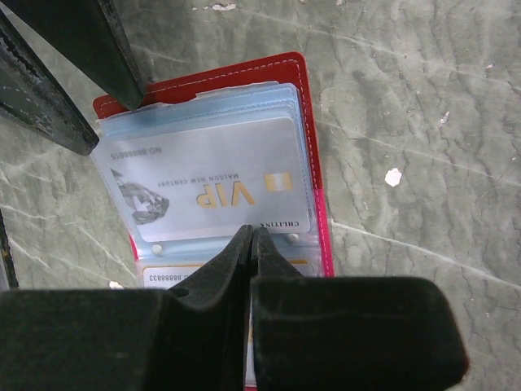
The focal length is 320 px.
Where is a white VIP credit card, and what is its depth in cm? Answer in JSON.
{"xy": [196, 183], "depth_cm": 14.2}
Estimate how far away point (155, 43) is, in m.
0.15
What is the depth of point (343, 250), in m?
0.15
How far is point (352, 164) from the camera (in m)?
0.14
